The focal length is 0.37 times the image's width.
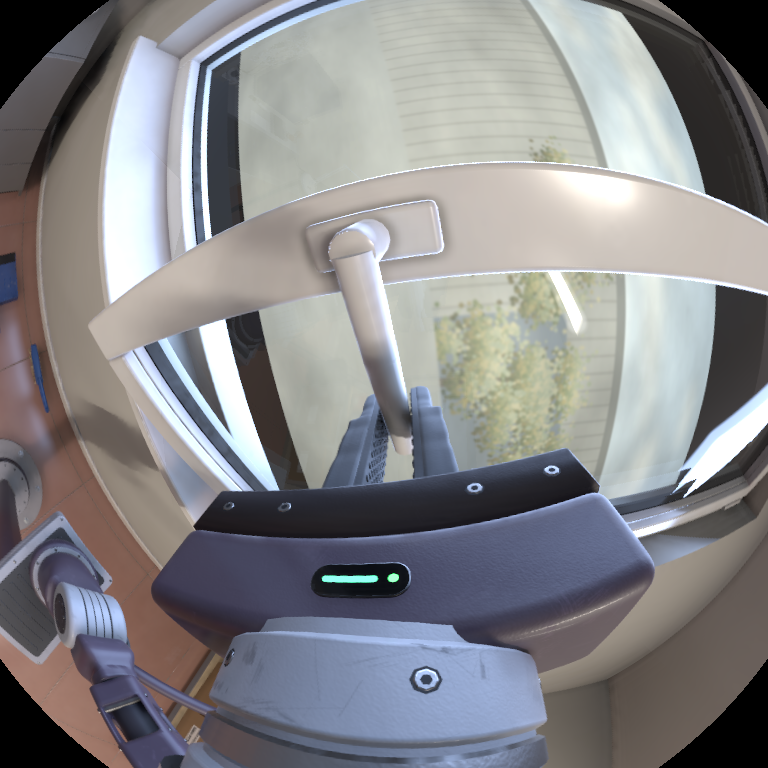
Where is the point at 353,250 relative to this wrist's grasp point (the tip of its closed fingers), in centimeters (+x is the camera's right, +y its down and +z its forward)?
(-2.2, -6.6, -8.4)

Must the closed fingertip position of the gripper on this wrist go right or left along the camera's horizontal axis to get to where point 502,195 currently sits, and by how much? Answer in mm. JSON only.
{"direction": "right", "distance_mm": 48}

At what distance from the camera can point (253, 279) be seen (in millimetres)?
162

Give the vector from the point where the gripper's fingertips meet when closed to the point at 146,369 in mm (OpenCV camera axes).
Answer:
(-323, -34, 98)

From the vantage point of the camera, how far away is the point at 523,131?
4.204 ft

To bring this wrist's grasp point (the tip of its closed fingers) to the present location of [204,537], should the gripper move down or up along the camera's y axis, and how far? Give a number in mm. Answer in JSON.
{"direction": "down", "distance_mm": 26}

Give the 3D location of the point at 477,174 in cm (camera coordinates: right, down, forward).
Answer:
(4.5, -10.1, 10.6)

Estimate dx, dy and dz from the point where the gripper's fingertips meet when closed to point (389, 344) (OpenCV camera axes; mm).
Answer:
(-8, -32, -62)

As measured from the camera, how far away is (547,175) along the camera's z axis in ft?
0.317

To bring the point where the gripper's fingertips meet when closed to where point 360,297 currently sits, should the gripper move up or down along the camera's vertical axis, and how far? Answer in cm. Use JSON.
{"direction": "up", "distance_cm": 4.9}

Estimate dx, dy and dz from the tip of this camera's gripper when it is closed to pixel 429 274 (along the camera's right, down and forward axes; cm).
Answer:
(1.4, -7.5, -3.9)

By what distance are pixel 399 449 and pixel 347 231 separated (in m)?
0.124

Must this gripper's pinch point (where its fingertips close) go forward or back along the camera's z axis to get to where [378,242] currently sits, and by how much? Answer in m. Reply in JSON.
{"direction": "back", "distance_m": 0.082}

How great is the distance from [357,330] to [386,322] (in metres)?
0.013

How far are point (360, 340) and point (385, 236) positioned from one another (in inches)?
1.91

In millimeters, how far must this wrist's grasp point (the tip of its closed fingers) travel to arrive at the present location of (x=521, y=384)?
2056

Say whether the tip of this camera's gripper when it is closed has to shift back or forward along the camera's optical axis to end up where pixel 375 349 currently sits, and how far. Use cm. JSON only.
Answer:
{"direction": "back", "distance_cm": 6.4}

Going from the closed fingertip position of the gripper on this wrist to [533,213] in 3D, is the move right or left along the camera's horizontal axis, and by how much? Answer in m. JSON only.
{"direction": "right", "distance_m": 0.065}

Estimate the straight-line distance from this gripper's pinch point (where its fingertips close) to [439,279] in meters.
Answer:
1.860

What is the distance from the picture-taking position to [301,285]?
0.161m
